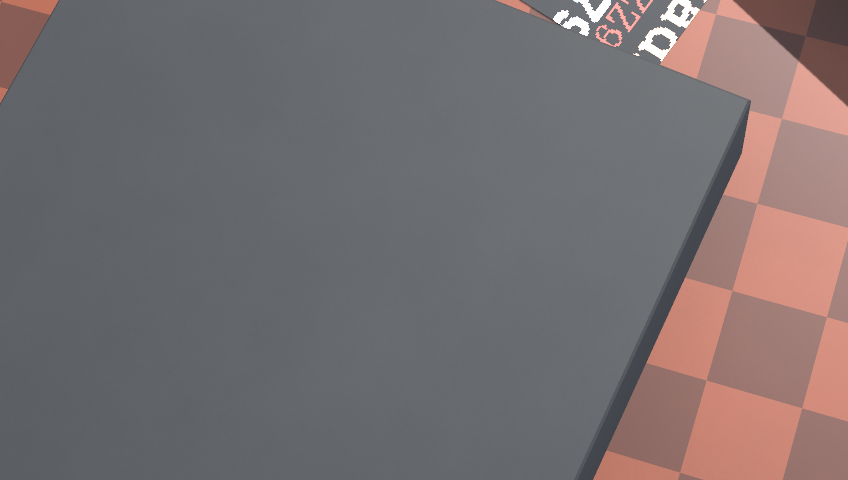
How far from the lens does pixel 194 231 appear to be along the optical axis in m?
0.487

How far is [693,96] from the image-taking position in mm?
480

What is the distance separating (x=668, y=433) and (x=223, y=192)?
0.150 m

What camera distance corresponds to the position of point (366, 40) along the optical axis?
0.498 m

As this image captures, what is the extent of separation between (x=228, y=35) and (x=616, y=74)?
116mm

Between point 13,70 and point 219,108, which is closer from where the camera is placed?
point 219,108

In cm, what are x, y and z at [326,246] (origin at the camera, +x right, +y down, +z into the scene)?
(-2.8, 0.2, 48.0)

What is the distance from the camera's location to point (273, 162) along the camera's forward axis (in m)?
0.490

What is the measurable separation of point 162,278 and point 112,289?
15mm

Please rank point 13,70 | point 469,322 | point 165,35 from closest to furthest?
point 469,322 < point 165,35 < point 13,70

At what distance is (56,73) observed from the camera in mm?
507

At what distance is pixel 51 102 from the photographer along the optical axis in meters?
0.504

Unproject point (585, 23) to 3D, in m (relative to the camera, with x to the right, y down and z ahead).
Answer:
(0.052, -0.070, 0.540)

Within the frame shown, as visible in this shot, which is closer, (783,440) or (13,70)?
(783,440)

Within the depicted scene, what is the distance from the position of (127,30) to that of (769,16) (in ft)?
0.660

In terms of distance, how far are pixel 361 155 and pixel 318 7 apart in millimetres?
50

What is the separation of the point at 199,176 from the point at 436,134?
70 mm

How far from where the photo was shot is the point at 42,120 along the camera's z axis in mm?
503

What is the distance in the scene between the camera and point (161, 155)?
49.5 centimetres

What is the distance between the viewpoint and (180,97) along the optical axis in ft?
1.639

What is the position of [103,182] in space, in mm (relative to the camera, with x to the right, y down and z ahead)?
(-94, -17, 495)

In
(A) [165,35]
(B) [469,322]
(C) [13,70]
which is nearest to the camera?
(B) [469,322]
